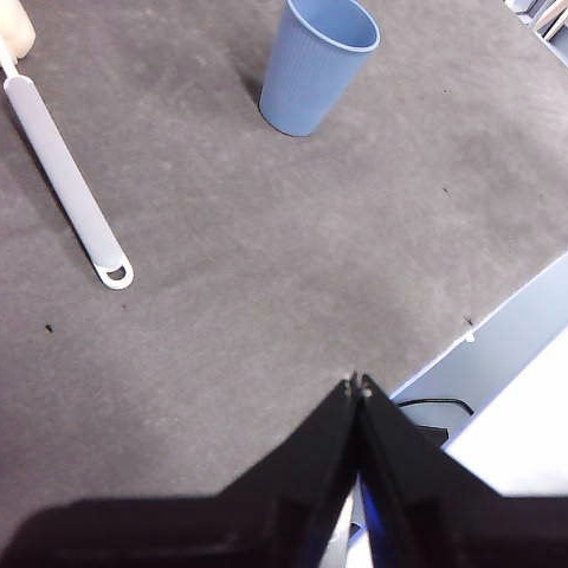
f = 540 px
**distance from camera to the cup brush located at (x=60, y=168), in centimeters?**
About 34.6 cm

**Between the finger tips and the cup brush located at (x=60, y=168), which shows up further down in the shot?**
The finger tips

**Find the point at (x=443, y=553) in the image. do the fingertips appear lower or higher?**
Higher

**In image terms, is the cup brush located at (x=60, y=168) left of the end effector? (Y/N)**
Y

